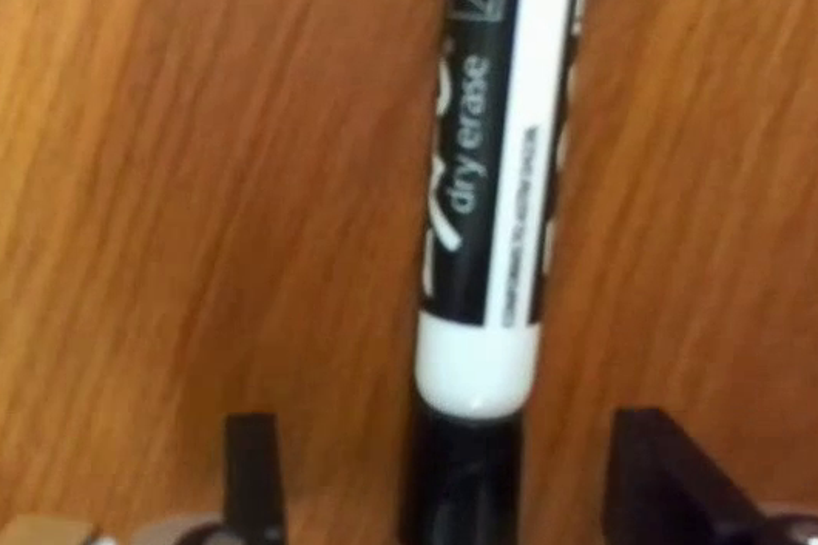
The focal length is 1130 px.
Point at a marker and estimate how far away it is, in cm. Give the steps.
Position in the image: (497, 135)
Edges: (430, 180), (556, 193)
Apparent size = √((556 − 430)² + (193 − 180)²) = 127 px
Physical size ≈ 1.7 cm
Depth = focal length × physical size ÷ apparent size = 1130 × 1.7 ÷ 127 = 15.1 cm
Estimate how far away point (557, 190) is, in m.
0.163
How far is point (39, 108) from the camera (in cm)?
15.5
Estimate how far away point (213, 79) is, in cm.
15.5
